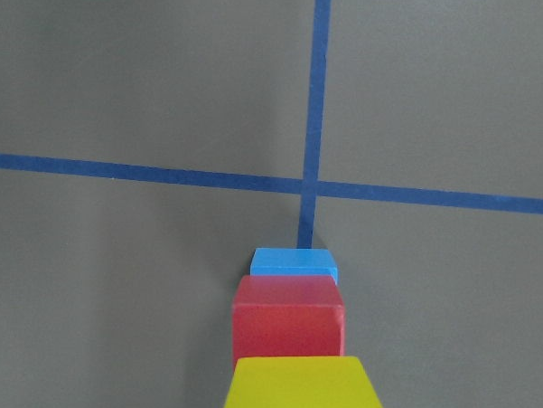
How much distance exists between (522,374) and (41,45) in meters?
0.396

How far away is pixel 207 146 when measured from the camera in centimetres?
27.9

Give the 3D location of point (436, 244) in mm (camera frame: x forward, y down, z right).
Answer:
(283, 27, 112)

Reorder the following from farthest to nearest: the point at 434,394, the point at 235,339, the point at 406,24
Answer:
the point at 434,394, the point at 406,24, the point at 235,339

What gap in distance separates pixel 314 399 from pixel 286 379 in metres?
0.016

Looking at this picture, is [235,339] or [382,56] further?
[382,56]

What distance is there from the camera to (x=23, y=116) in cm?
28.0

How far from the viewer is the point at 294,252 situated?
0.890ft

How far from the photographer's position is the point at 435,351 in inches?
11.47

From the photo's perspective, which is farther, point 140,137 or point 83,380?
point 83,380

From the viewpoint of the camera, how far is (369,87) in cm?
27.2

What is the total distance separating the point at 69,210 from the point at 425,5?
0.270 m

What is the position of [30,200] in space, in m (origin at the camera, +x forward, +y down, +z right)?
(0.286, -0.002, -0.165)

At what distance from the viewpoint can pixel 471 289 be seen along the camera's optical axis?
286mm

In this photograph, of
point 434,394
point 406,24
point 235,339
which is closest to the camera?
point 235,339

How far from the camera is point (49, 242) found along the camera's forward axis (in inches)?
11.39

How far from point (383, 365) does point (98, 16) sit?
302mm

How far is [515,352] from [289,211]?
0.186 meters

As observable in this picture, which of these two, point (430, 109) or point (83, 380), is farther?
point (83, 380)

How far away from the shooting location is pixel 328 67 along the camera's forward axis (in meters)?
0.271

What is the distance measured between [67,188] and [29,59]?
8.7 cm

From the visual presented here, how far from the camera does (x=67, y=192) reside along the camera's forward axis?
28.5 centimetres

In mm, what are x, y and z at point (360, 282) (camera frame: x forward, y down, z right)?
(287, 54, 61)
